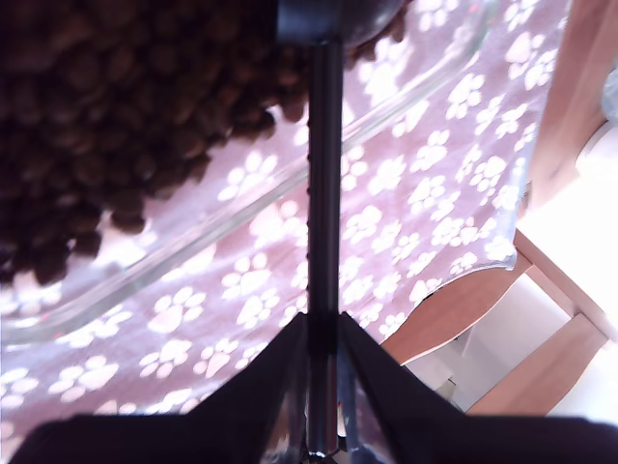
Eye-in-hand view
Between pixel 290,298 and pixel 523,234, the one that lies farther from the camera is pixel 523,234.
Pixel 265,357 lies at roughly 10 centimetres from the camera.
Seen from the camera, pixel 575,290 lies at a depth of 60 centimetres.
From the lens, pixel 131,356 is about 24 centimetres away.
